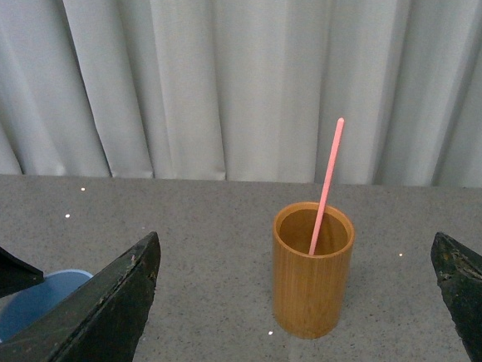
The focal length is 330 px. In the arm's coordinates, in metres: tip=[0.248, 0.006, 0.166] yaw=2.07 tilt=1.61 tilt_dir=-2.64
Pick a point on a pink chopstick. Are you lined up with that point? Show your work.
Pink chopstick: at (327, 187)
Spot straight below the gripper: below the image
Offset right in the image ≈ 0.057 m
Offset up in the image ≈ 0.221 m
Image right, in the arm's axes = (cos(yaw), sin(yaw)) = (cos(2.07), sin(2.07)) = (-0.479, 0.878)
Image up, in the arm's axes = (-sin(yaw), cos(yaw)) = (-0.878, -0.479)
Move = offset right × image right + offset up × image up = 0.057 × (-0.479, 0.878) + 0.221 × (-0.878, -0.479) = (-0.221, -0.056) m
Target = tip + move = (0.248, 0.006) + (-0.221, -0.056) = (0.027, -0.050) m
Distance to move = √((-0.221)² + (-0.056)²) = 0.228 m
Lined up (within 0.02 m)? 0.228 ≥ 0.02, so no
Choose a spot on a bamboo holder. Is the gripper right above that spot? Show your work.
Bamboo holder: at (311, 286)
Spot straight below the gripper: below the image
Offset right in the image ≈ 0.033 m
Offset up in the image ≈ 0.149 m
Image right, in the arm's axes = (cos(yaw), sin(yaw)) = (cos(2.07), sin(2.07)) = (-0.479, 0.878)
Image up, in the arm's axes = (-sin(yaw), cos(yaw)) = (-0.878, -0.479)
Move = offset right × image right + offset up × image up = 0.033 × (-0.479, 0.878) + 0.149 × (-0.878, -0.479) = (-0.147, -0.042) m
Target = tip + move = (0.248, 0.006) + (-0.147, -0.042) = (0.101, -0.036) m
Distance to move = √((-0.147)² + (-0.042)²) = 0.153 m
Lined up (within 0.02 m)? 0.153 ≥ 0.02, so no
